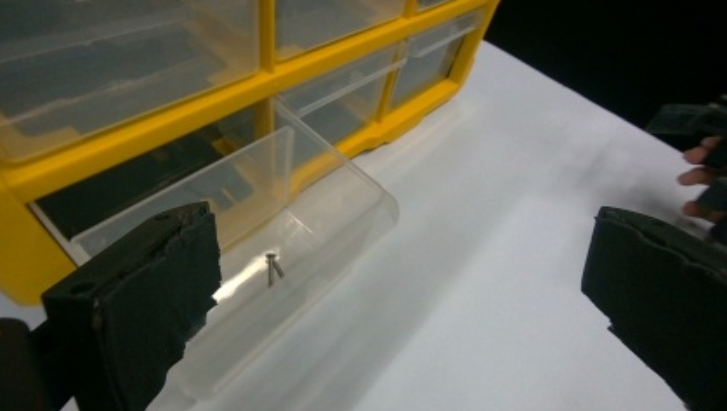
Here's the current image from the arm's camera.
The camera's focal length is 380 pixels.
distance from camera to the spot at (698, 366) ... 2.4 inches
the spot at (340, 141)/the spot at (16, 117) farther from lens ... the spot at (340, 141)
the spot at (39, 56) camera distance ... 4.7 inches
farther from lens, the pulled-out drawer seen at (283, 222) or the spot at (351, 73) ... the pulled-out drawer seen at (283, 222)
